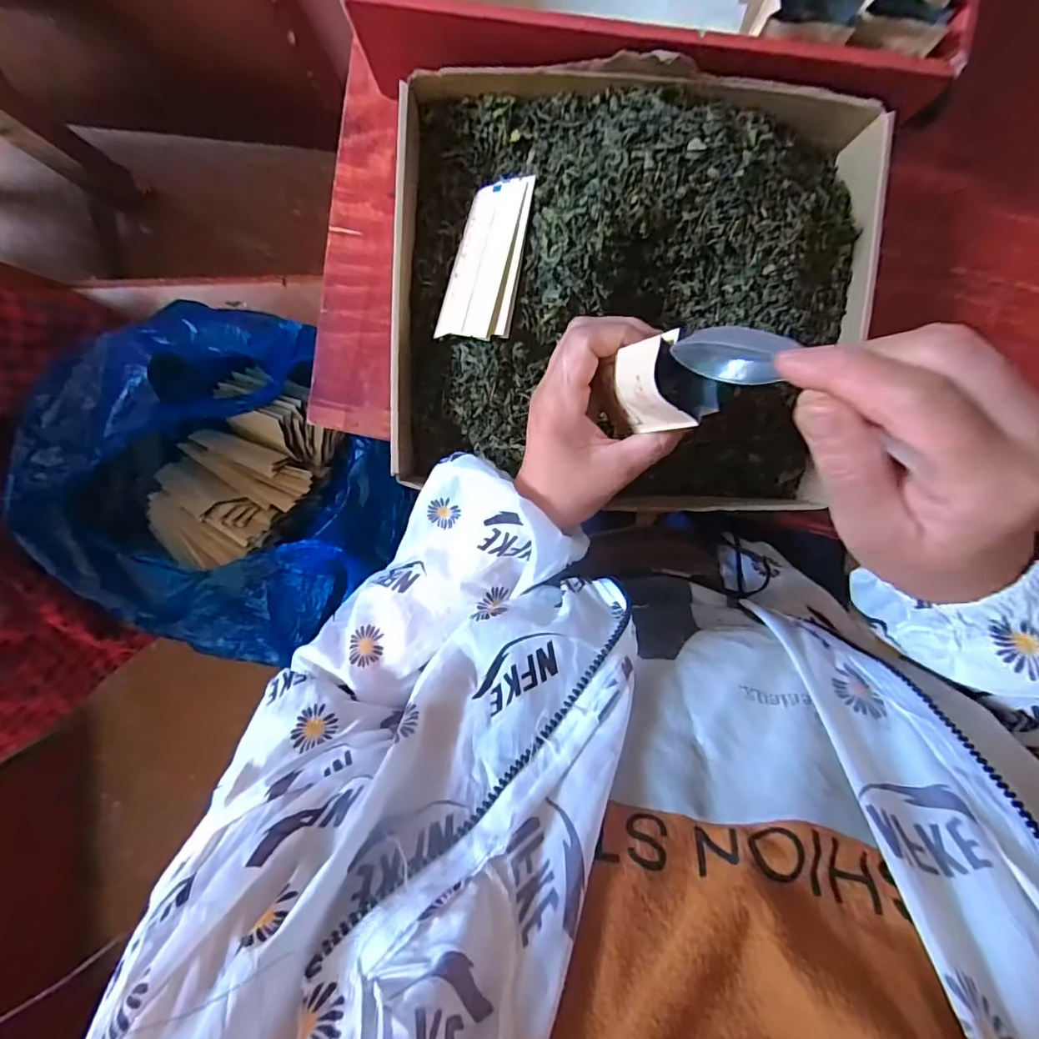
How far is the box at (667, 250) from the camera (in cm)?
38.0
